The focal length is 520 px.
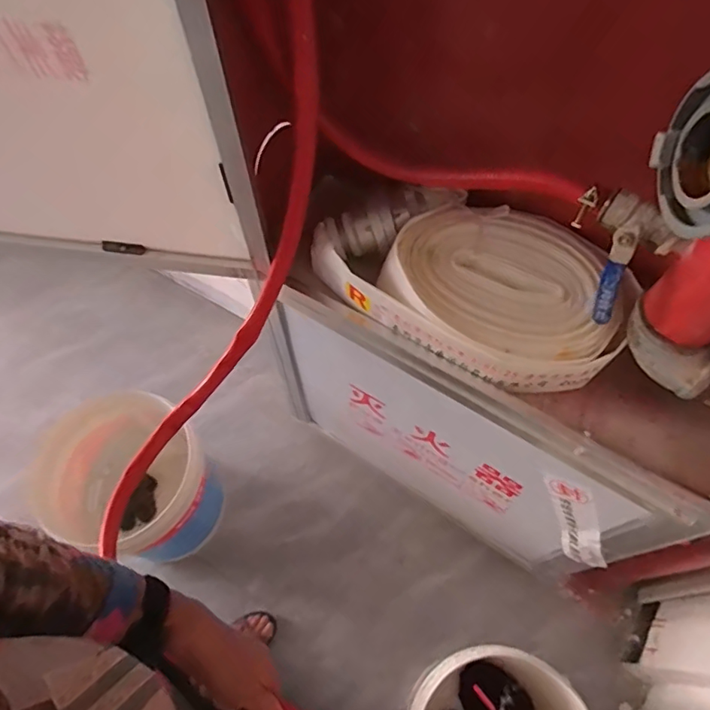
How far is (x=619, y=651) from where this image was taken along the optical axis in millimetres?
1155

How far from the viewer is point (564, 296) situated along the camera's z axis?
0.62 meters

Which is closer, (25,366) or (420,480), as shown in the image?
(420,480)

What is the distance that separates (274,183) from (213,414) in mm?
892

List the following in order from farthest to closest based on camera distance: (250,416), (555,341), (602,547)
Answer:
1. (250,416)
2. (602,547)
3. (555,341)

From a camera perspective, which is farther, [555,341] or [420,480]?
[420,480]

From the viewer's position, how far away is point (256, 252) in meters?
0.69

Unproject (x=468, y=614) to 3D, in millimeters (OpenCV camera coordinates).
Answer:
(260, 596, 1203)

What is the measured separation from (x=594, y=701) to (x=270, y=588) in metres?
0.75

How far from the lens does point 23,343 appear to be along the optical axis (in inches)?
60.06

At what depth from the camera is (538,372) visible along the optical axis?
620 mm

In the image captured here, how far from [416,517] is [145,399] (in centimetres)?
69.7

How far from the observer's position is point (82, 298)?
1.69 m

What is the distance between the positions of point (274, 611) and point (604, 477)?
86.5 centimetres

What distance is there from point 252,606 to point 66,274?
1.17 metres

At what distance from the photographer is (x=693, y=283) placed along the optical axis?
1.498 ft

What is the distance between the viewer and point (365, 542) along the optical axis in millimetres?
1294

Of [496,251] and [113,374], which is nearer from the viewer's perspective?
[496,251]

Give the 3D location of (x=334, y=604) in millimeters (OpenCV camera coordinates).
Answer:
(-48, 578, 1215)

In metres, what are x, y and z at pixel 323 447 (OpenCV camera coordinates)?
(-0.087, 0.252, 1.432)

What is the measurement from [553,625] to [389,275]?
1042mm

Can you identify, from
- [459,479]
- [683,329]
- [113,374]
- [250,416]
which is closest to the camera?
[683,329]

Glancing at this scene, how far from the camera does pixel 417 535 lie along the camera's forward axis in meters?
1.27
